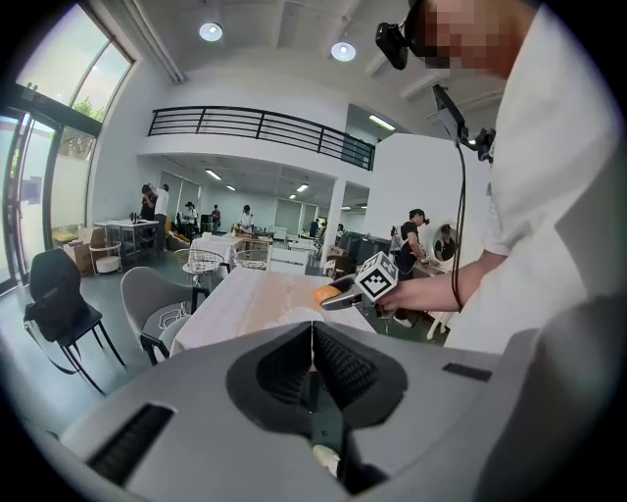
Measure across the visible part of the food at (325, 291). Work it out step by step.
Real span ≈ 6.5 cm
Opposite edges: (313, 299), (335, 287)
Span in pixels = √((335 − 313)² + (299 − 287)²) = 25 px
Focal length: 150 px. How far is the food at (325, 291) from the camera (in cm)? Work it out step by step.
Distance = focal length × real span / span in pixels = 150 × 6.5 / 25 = 39.0 cm
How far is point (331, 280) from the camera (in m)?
1.054
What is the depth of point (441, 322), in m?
1.620
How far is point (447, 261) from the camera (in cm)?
173.2
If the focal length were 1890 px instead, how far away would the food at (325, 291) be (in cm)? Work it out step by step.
Distance = focal length × real span / span in pixels = 1890 × 6.5 / 25 = 491.4 cm
